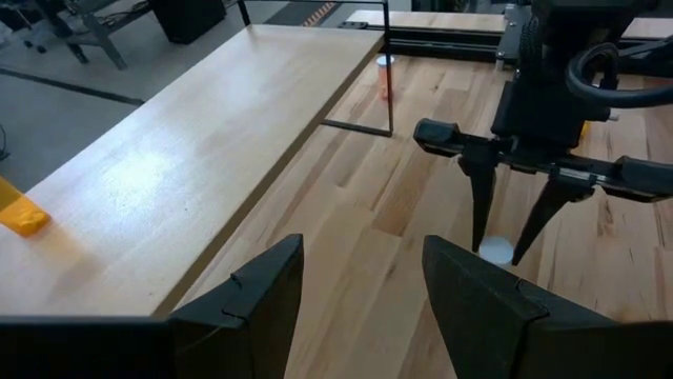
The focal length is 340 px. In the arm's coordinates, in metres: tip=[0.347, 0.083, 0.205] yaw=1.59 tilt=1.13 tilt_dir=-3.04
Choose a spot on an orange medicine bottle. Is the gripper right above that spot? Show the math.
Orange medicine bottle: at (24, 217)
Spot straight below the gripper: (386, 342)
Error right in the picture ~ -0.257 m
Error up in the picture ~ 0.098 m
Picture right, in the arm's axes = (cos(yaw), sin(yaw)) = (cos(1.59), sin(1.59)) = (-0.019, 1.000)
Picture up, in the arm's axes = (-sin(yaw), cos(yaw)) = (-1.000, -0.019)
Move = error right * picture right + error up * picture up = -0.257 * (-0.019, 1.000) + 0.098 * (-1.000, -0.019) = (-0.093, -0.259) m
New position = tip + move = (0.347, 0.083) + (-0.093, -0.259) = (0.254, -0.176) m
Length of the move = sqrt((-0.093)**2 + (-0.259)**2) = 0.275 m
Lined up (within 0.02 m)? 0.275 >= 0.02, so no
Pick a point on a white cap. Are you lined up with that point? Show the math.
White cap: at (496, 251)
Spot straight below the gripper: (386, 342)
Error right in the picture ~ 0.114 m
Error up in the picture ~ 0.134 m
Picture right, in the arm's axes = (cos(yaw), sin(yaw)) = (cos(1.59), sin(1.59)) = (-0.019, 1.000)
Picture up, in the arm's axes = (-sin(yaw), cos(yaw)) = (-1.000, -0.019)
Move = error right * picture right + error up * picture up = 0.114 * (-0.019, 1.000) + 0.134 * (-1.000, -0.019) = (-0.136, 0.111) m
New position = tip + move = (0.347, 0.083) + (-0.136, 0.111) = (0.211, 0.194) m
Length of the move = sqrt((-0.136)**2 + 0.111**2) = 0.176 m
Lined up (within 0.02 m)? 0.176 >= 0.02, so no
